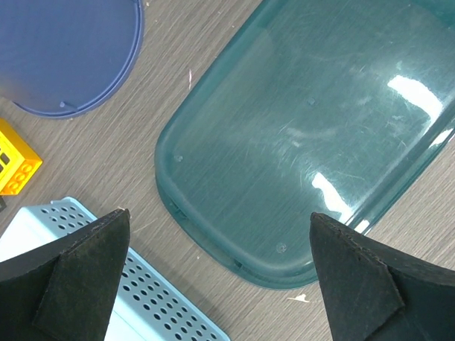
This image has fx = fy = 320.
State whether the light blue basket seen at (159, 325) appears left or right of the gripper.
left
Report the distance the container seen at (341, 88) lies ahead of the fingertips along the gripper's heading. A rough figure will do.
23 cm
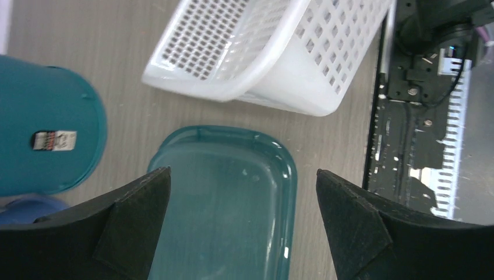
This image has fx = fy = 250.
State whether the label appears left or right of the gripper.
left
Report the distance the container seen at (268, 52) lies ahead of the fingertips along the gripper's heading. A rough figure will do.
3 cm
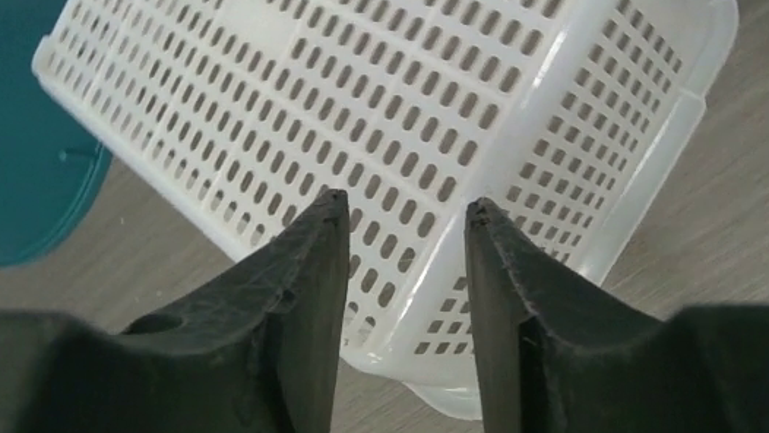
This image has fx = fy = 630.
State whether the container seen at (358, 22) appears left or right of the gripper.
left
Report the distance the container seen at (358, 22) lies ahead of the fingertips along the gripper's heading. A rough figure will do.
12 cm
